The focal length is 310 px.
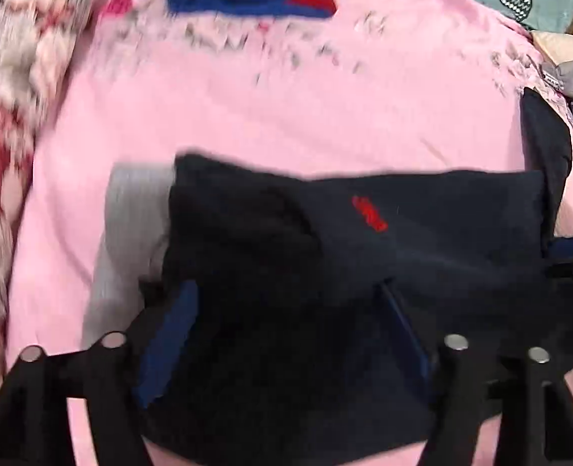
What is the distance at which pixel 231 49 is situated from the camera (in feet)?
0.89

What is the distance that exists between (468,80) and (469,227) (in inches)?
10.65

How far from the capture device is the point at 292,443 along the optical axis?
13.0cm

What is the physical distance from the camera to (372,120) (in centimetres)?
26.7

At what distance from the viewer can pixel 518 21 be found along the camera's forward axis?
0.49m

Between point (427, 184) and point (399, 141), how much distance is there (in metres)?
0.06

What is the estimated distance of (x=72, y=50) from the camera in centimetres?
21.0

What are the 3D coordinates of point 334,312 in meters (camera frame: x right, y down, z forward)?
(0.023, 0.039, 0.144)

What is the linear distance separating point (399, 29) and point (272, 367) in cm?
42.8

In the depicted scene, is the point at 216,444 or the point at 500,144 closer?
the point at 216,444

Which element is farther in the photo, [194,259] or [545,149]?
[545,149]

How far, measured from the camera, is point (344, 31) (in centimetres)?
31.6

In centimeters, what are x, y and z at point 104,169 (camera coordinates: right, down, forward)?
(-13.8, -4.4, 20.0)

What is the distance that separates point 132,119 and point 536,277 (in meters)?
0.37

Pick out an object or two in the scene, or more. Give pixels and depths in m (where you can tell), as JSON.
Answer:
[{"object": "grey garment", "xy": [123, 222]}, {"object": "pink bedsheet", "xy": [283, 107], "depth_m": 0.253}]

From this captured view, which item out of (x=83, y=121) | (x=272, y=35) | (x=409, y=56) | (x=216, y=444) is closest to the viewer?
(x=216, y=444)

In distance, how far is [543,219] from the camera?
9.09 inches

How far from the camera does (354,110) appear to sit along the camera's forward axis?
0.27 metres
